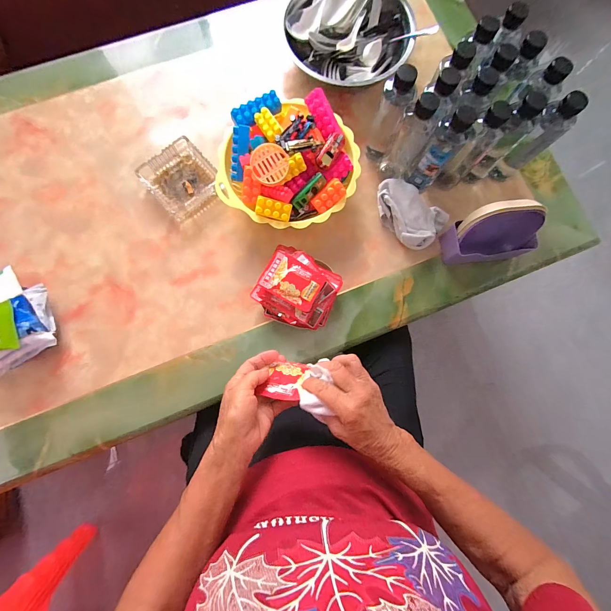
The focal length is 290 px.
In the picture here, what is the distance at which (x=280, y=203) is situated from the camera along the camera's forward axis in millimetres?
492

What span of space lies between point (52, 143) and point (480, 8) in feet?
5.439

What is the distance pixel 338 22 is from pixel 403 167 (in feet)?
1.064

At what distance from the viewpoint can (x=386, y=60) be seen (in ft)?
2.040

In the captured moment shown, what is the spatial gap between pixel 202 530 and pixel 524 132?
70.1cm

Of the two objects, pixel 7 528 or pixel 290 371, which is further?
pixel 7 528

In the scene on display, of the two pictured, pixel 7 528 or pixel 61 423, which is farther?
pixel 7 528

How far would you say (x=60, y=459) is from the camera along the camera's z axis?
1.658ft

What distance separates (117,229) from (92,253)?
0.214 ft

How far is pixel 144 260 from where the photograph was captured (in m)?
0.559

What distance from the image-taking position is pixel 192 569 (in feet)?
0.932

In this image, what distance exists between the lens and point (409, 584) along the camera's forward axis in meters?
0.210

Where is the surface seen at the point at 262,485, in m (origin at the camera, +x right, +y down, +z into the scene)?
(-0.050, 0.213, 0.347)

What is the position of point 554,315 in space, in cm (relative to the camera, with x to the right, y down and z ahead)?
(112.6, 4.4, 132.7)

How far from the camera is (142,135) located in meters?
0.599

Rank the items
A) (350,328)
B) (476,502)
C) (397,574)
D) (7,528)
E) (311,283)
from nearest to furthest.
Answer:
1. (397,574)
2. (476,502)
3. (311,283)
4. (350,328)
5. (7,528)

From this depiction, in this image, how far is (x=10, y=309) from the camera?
0.476 m

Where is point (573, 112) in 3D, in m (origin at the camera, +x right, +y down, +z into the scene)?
(0.398, -0.286, 0.435)

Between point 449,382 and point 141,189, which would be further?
point 449,382

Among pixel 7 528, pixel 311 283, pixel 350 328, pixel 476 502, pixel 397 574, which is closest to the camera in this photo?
pixel 397 574

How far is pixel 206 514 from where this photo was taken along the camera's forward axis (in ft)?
0.981

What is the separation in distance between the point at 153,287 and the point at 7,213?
322 mm

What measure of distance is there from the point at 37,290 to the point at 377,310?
607 mm
